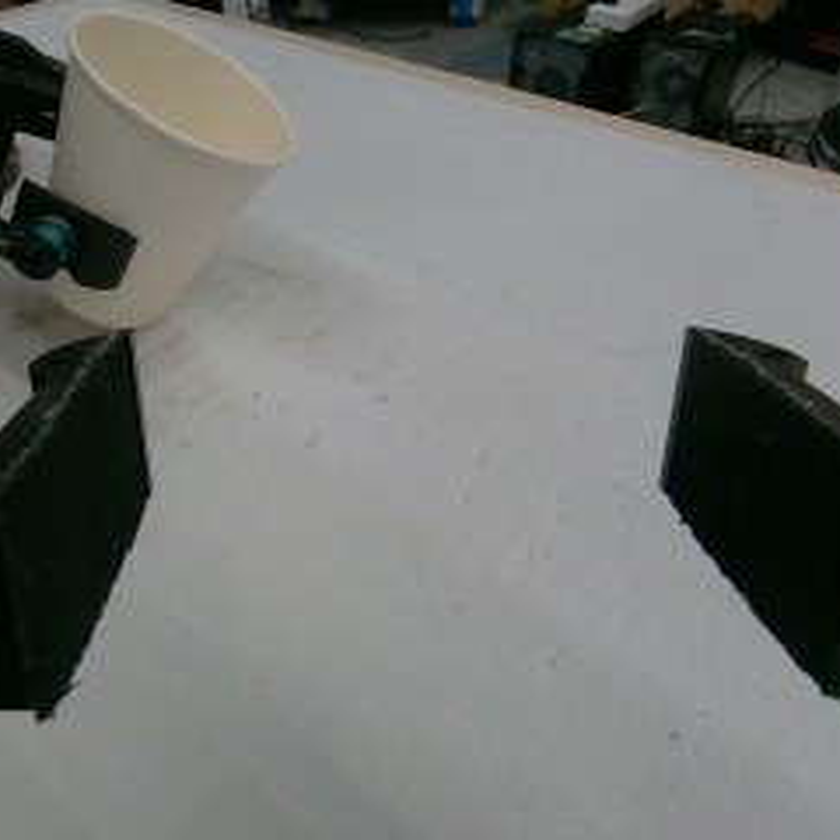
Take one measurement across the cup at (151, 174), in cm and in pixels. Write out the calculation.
Actual span ~ 6.8 cm
Opposite edges: (55, 162), (260, 188)
Span in the image = sqrt((260 - 55)**2 + (188 - 162)**2) = 207 px
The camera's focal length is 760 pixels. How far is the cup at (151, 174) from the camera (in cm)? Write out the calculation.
Depth = focal length * actual span / span in the image = 760 * 6.8 / 207 = 25.0 cm
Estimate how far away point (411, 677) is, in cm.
19.2
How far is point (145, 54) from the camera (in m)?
0.28
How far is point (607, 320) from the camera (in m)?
0.31
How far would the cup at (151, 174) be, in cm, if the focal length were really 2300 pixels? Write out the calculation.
Depth = focal length * actual span / span in the image = 2300 * 6.8 / 207 = 75.6 cm
